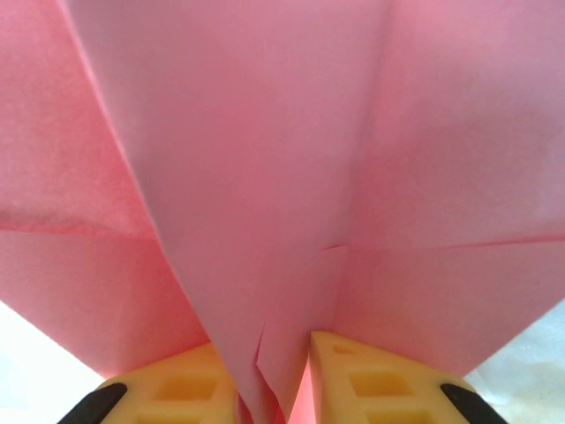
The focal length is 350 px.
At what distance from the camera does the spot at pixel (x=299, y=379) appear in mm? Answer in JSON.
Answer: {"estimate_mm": 87}
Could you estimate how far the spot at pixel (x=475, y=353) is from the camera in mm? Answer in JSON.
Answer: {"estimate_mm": 78}
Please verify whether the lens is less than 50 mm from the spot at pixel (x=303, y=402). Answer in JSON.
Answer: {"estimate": false}
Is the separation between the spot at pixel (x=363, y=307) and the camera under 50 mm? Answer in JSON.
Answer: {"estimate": false}
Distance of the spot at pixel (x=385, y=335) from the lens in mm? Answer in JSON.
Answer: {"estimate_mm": 81}
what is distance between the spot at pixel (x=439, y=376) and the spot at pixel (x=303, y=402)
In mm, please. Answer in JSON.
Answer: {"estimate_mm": 40}
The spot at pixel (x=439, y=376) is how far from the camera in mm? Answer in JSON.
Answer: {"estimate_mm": 65}
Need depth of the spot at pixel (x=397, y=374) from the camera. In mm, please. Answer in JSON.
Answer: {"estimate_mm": 68}
